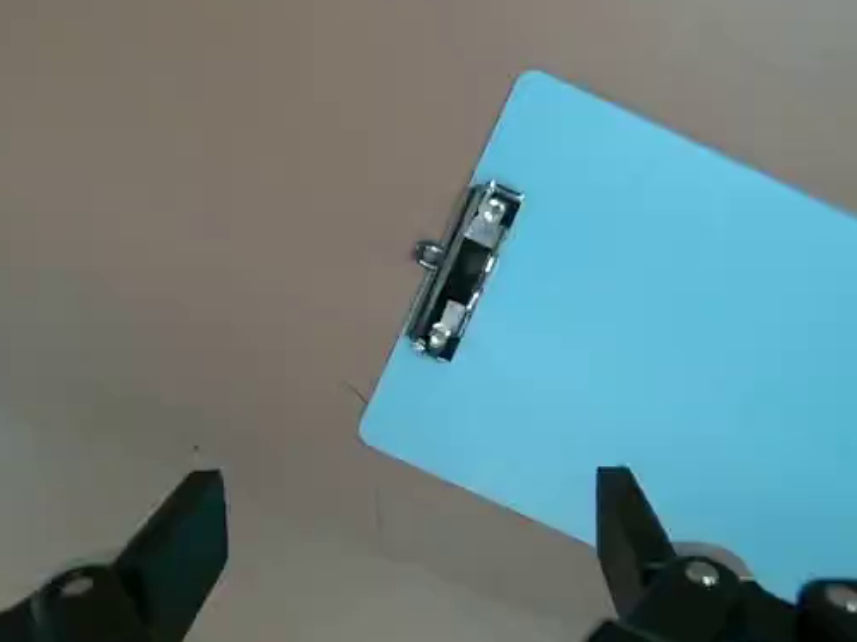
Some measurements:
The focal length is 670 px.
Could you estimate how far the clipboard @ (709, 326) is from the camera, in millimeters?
It's 347 mm away.
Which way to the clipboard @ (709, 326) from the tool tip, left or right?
I'd say right.
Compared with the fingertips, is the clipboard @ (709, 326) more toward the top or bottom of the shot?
The clipboard @ (709, 326) is nearer the top of the shot than the fingertips.
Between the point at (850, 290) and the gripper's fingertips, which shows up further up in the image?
In the image, the point at (850, 290) appears further up.
